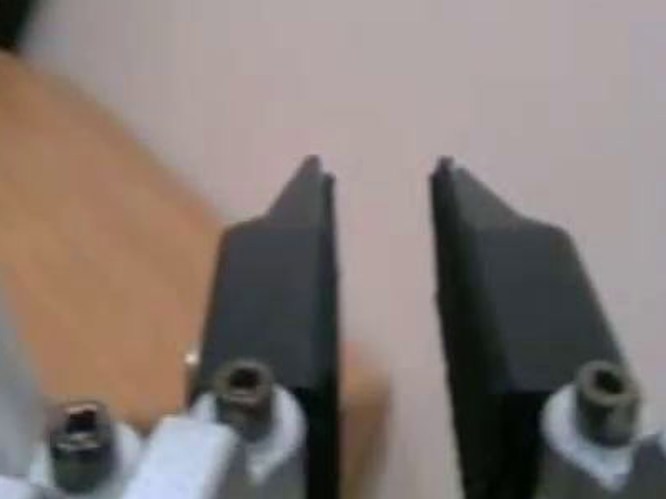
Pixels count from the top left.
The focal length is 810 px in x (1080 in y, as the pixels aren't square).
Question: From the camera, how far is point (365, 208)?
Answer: 25.3in

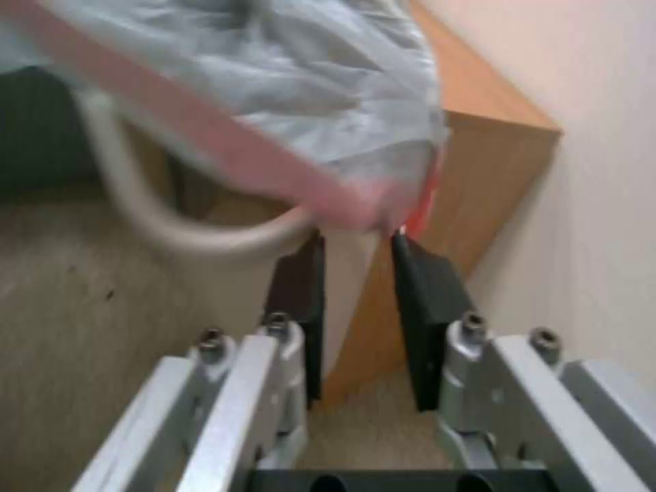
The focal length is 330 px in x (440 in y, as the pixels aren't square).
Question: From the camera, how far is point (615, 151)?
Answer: 17.9in

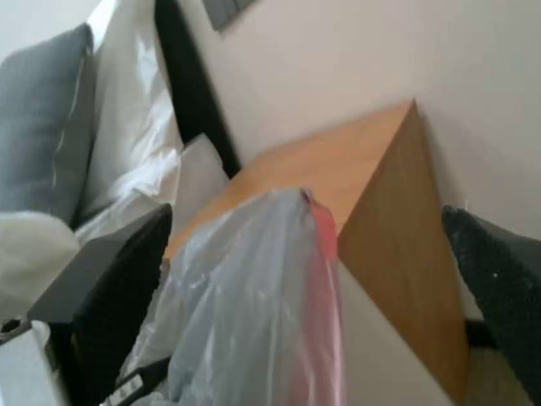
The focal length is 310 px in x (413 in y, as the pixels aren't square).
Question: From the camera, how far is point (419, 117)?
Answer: 21.5in

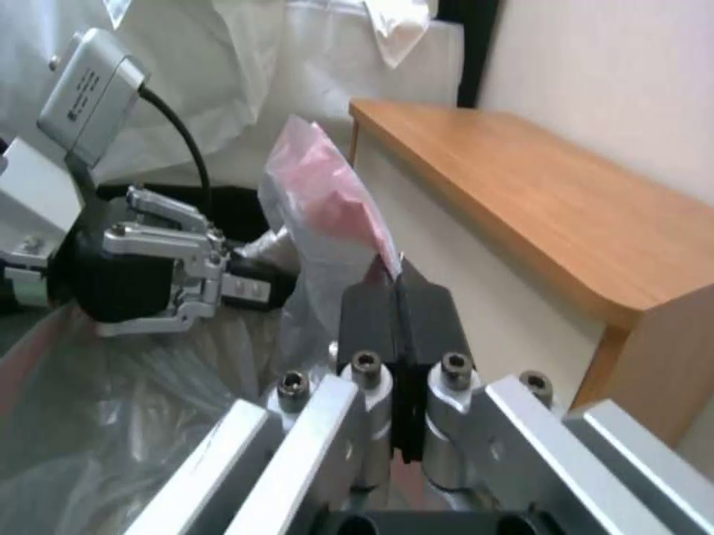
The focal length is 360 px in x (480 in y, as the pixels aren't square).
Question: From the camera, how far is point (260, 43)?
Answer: 16.2in

